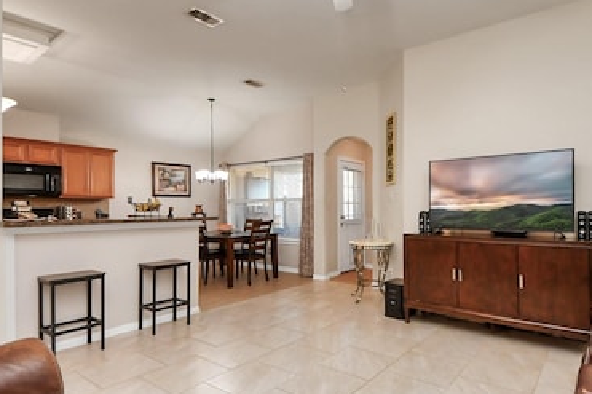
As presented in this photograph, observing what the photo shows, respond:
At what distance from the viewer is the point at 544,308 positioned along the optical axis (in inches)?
115

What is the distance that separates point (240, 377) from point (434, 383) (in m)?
1.33

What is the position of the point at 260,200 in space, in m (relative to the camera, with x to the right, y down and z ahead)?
(-0.64, 0.08, 7.58)

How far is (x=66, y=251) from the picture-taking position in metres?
3.39

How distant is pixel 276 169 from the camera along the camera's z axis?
23.8 ft

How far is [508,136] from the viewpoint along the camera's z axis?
3500mm

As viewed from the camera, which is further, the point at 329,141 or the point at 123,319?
the point at 329,141

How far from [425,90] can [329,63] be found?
1269 mm

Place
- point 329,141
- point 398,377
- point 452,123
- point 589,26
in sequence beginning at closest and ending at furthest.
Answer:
point 398,377 → point 589,26 → point 452,123 → point 329,141

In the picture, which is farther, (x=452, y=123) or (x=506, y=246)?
(x=452, y=123)

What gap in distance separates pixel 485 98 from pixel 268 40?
7.56ft

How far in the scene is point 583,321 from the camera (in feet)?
9.09

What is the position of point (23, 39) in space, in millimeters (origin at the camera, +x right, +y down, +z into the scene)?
(-2723, -1585, 4113)

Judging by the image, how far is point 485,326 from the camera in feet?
11.5

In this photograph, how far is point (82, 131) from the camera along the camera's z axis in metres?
6.61

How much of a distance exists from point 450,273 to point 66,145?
19.1 feet

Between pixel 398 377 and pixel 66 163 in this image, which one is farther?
pixel 66 163

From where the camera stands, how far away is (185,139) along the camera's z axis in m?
7.57

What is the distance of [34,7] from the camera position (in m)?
3.59

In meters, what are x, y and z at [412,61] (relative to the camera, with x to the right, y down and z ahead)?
(1.31, -1.49, 4.17)

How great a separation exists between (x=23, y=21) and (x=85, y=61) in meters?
0.93

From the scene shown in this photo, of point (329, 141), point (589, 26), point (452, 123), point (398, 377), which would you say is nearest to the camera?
point (398, 377)

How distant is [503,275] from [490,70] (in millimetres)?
1963
